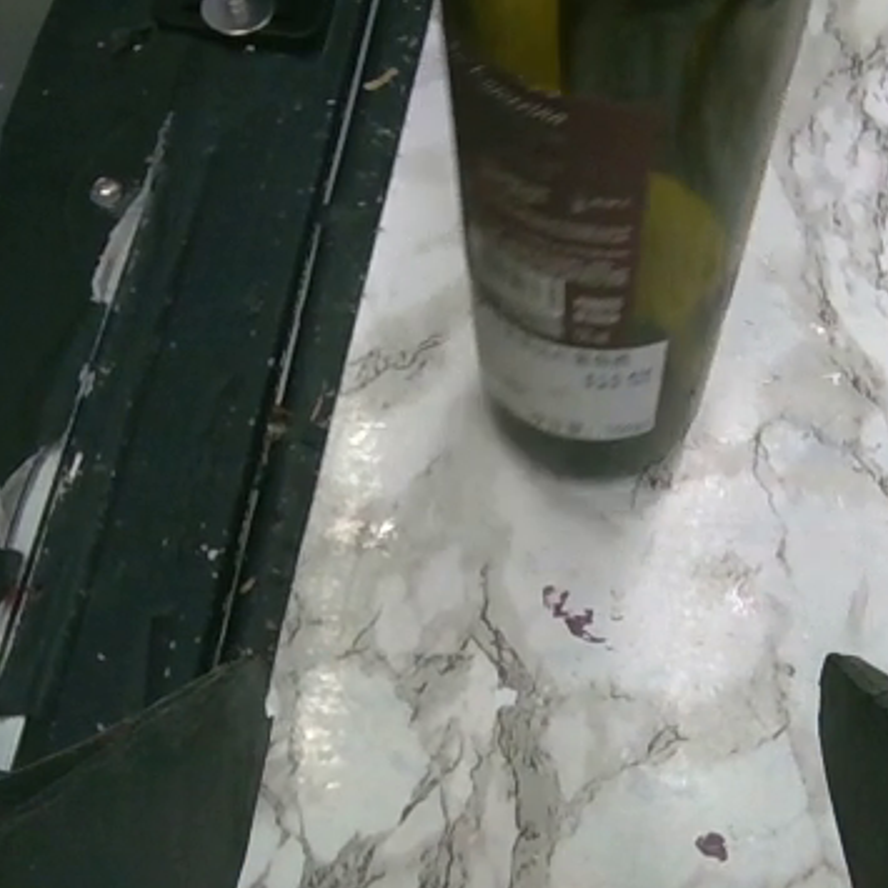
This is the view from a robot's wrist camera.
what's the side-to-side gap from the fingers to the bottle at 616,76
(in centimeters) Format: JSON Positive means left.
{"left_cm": -1.3}
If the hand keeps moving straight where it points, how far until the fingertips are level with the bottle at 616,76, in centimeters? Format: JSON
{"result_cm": 9.8}
